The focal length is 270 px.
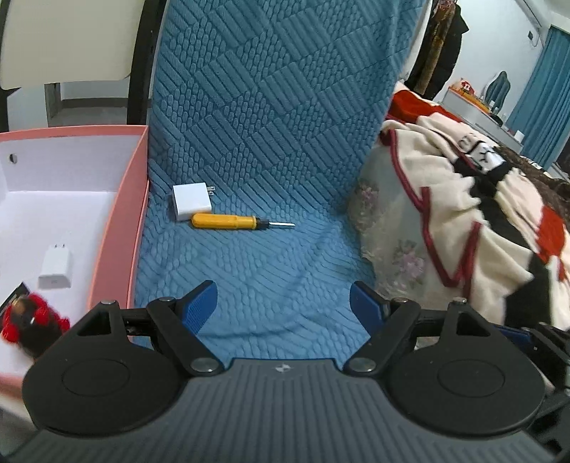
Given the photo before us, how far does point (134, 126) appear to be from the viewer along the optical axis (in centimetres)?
31.1

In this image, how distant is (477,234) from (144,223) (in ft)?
1.455

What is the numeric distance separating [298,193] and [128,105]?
31.3cm

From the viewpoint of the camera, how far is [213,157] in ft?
1.264

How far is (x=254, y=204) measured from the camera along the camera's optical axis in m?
0.434

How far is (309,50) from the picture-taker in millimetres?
315

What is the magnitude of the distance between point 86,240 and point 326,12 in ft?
1.511

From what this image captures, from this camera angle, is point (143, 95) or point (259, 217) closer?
point (143, 95)

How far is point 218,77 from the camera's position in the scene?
1.027ft

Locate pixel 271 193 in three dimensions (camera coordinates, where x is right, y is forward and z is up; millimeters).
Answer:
(-21, 439, 49)

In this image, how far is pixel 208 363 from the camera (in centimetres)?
6.0

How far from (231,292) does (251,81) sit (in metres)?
0.282

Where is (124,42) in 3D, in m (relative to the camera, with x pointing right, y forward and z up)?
(-0.221, 0.251, 0.249)

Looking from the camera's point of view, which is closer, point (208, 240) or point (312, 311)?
point (312, 311)

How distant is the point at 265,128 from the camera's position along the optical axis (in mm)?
377

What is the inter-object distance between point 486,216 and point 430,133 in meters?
0.186

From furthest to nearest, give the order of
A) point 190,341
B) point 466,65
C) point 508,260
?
point 466,65 → point 508,260 → point 190,341

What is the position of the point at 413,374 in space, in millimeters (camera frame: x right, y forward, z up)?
(32, 52, -37)

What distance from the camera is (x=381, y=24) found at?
0.299 m

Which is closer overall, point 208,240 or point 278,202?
point 208,240

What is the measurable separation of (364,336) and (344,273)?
0.109 meters

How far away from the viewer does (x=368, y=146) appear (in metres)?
0.424

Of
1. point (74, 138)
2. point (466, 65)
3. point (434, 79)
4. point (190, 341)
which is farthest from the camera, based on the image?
point (466, 65)
